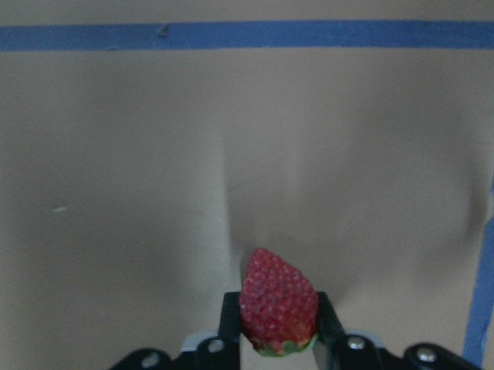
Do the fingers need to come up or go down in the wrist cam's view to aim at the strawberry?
Up
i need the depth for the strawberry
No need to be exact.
128 mm
